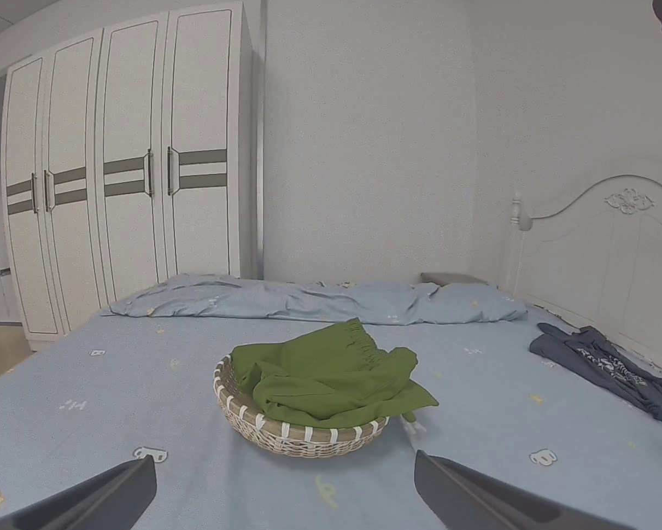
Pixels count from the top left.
<question>What's the straight distance from the spot at pixel <479, 491> over to the spot at pixel <209, 146>? Answer in m. Digits only.</question>
<answer>1.522</answer>
<question>When you look at this picture and think about how far things are from the camera, which would you say is nearer, the spot at pixel <209, 146> or the spot at pixel <349, 254>?</question>
<answer>spot at pixel <209, 146></answer>
<question>Who's closer to the camera, the spot at pixel <94, 195> or the spot at pixel <479, 491>?</question>
<answer>spot at pixel <479, 491></answer>
<question>Determine whether the spot at pixel <307, 476> is positioned farther from the camera than the spot at pixel <82, 207>. Reply YES or NO.</question>
<answer>NO</answer>
<question>Guess how far the spot at pixel <401, 408> is from the lens. Answer in m. Digits only.</question>
<answer>0.336</answer>
<question>Checking: how far is the spot at pixel <401, 408> from the spot at pixel <82, 207>? Answer in m. Digits only.</question>
<answer>1.746</answer>
